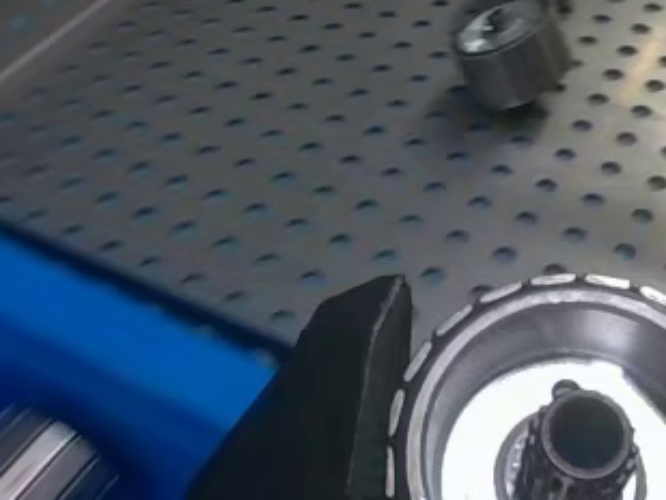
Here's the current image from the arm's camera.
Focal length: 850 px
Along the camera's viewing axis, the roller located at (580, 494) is 7.8 cm out.
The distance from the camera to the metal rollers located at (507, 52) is 26.0 cm.
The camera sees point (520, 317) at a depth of 8.8 cm.
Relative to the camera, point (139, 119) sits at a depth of 31.0 cm.
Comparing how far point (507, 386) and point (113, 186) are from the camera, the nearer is point (507, 386).
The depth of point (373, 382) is 8.5 cm.
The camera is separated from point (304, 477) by 7.0 cm.
